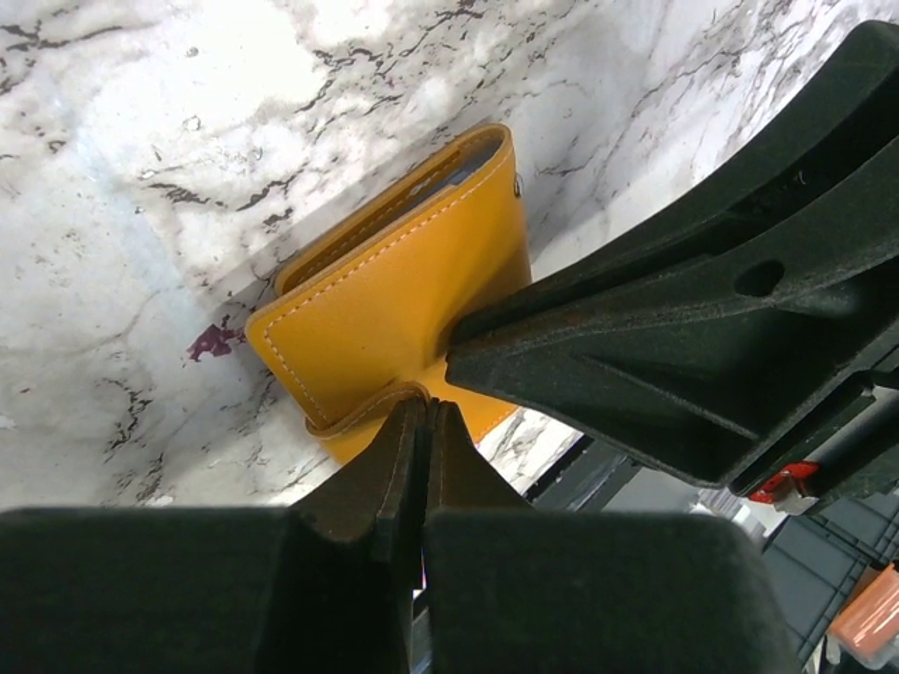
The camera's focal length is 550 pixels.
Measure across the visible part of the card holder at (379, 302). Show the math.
True size: about 7.7 cm
Opposite edges: (302, 409), (527, 246)
Size in pixels = sqrt((527 - 302)^2 + (409 - 246)^2) = 278 px
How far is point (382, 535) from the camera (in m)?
0.067
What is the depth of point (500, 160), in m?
0.132
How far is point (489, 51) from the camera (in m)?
0.134
